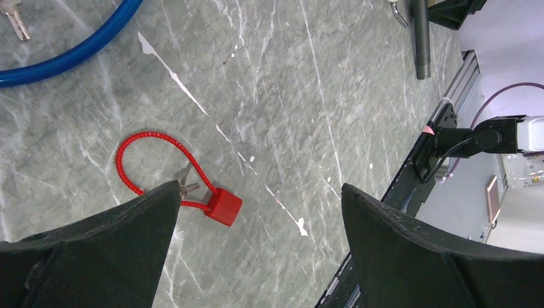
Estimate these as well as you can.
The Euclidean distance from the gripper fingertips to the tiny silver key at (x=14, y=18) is 230 mm.
